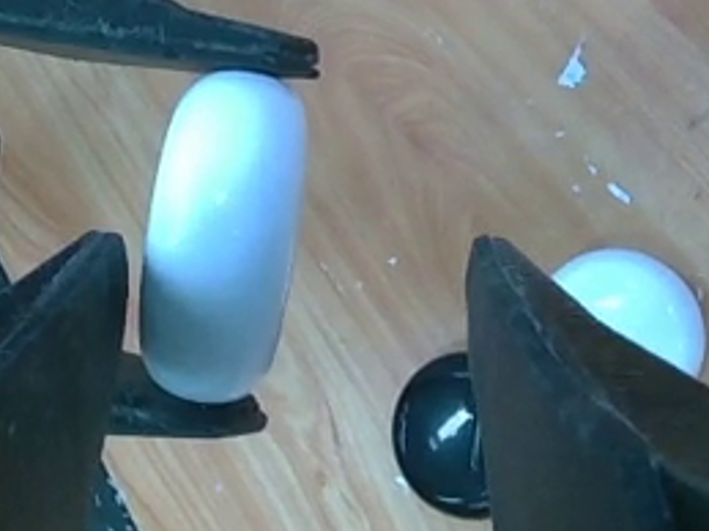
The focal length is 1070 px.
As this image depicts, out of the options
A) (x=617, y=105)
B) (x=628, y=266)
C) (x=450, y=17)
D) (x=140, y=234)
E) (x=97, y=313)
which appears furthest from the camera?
(x=140, y=234)

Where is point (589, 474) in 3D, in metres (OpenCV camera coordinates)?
(0.017, 0.015, 0.081)

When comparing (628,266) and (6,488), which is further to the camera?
(628,266)

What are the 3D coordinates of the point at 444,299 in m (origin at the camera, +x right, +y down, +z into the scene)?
(0.029, 0.010, 0.352)

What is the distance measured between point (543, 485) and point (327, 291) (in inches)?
10.85

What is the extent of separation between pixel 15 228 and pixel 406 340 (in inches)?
7.18

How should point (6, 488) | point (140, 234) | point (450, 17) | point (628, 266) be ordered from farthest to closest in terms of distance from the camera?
point (140, 234) > point (450, 17) > point (628, 266) > point (6, 488)

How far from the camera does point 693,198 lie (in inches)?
12.48

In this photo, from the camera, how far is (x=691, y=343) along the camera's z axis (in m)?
0.300

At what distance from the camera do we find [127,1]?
15.1 centimetres

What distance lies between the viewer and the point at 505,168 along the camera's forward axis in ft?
1.131

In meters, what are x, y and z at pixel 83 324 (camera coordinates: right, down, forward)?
(-0.031, 0.007, 0.125)

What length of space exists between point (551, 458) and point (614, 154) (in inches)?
9.76

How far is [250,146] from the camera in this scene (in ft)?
0.461

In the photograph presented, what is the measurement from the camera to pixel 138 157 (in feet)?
1.358

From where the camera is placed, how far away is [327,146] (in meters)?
0.375

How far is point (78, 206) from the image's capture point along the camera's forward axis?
42.6 centimetres

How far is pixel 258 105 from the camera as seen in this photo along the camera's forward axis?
14.4 cm

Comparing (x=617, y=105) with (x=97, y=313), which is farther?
(x=617, y=105)

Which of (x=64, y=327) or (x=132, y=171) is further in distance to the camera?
(x=132, y=171)

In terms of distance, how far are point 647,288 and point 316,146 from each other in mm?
130

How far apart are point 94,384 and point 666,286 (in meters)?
0.210

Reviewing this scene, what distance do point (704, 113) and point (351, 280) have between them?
0.419ft
